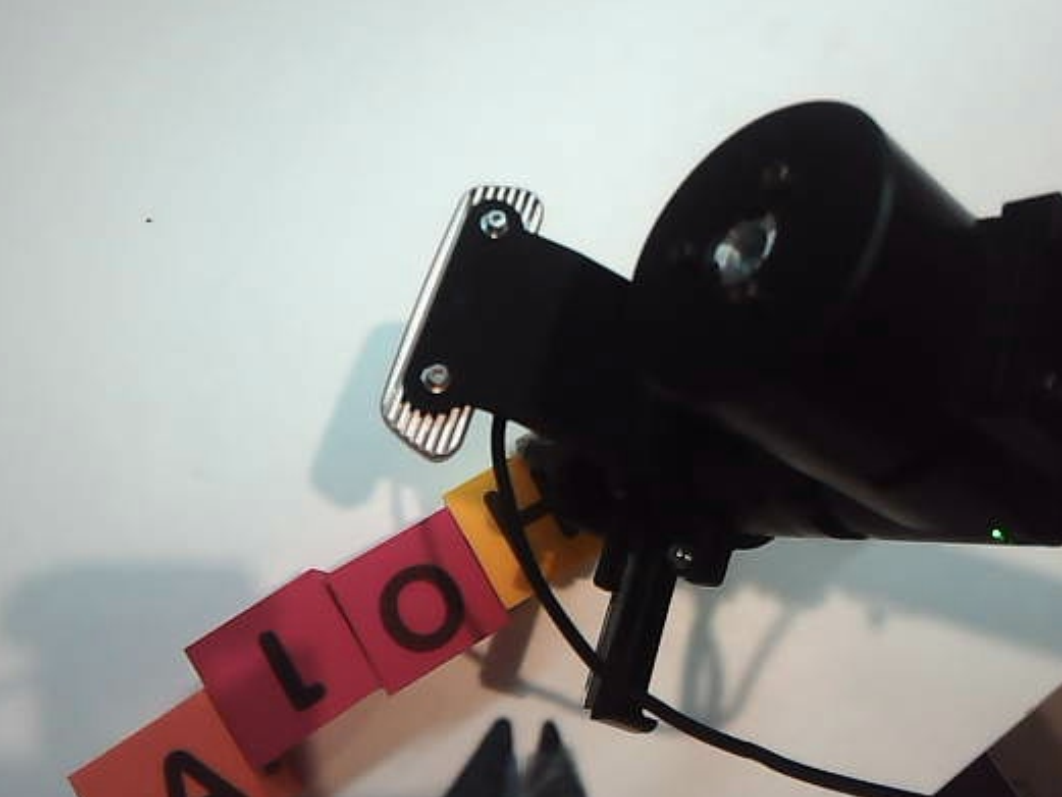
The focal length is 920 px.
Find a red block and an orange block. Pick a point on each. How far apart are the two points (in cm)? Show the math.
Red block: pixel (416, 598), depth ~ 34.7 cm
Orange block: pixel (561, 553), depth ~ 35.6 cm
Offset in the image plane ~ 5.6 cm
Depth offset = 35.6 - 34.7 = 0.9 cm
Distance = sqrt(offset in the image plane**2 + depth offset**2) = sqrt(5.6**2 + 0.9**2) = 5.7 cm
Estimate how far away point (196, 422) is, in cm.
40.2
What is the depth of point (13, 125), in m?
0.425
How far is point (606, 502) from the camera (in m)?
0.281
